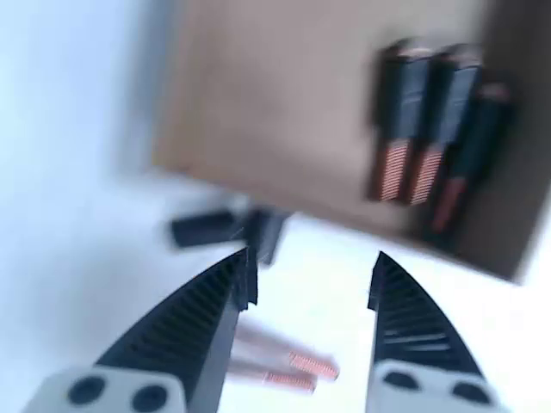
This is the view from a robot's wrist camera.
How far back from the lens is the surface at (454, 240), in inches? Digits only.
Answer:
8
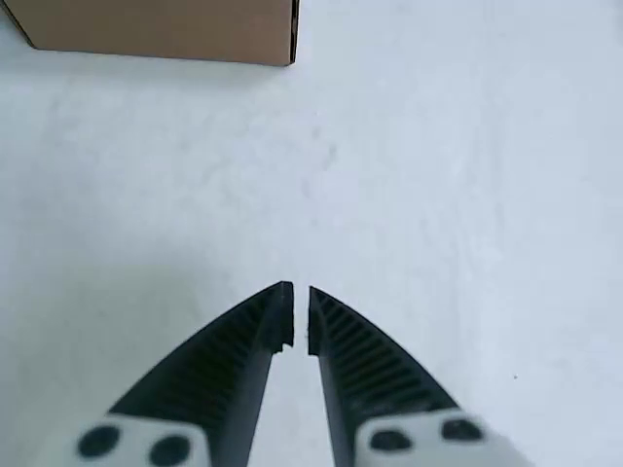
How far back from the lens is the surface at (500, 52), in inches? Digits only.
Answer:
11
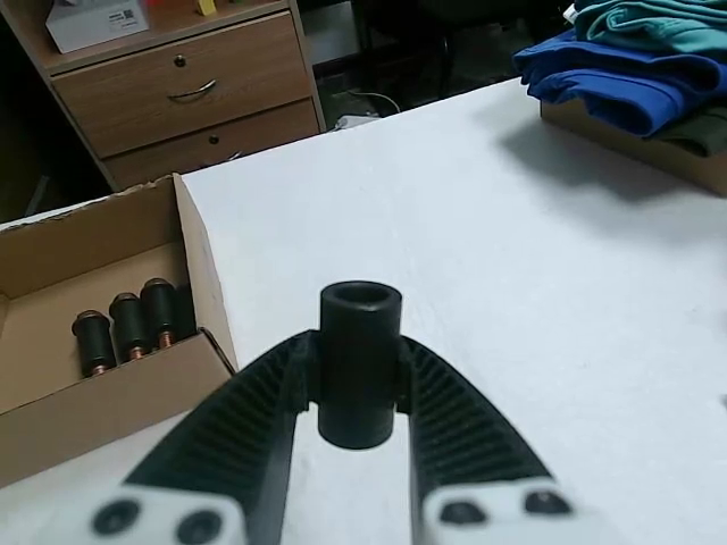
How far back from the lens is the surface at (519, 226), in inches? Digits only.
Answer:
12
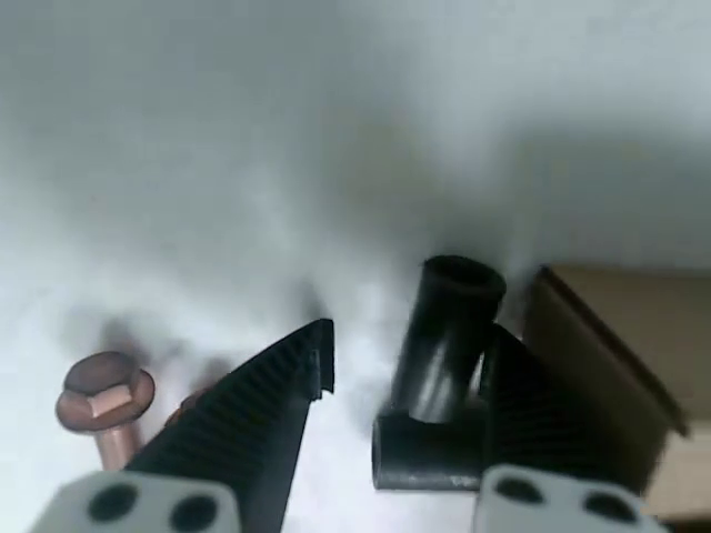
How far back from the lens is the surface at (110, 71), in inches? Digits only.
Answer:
4
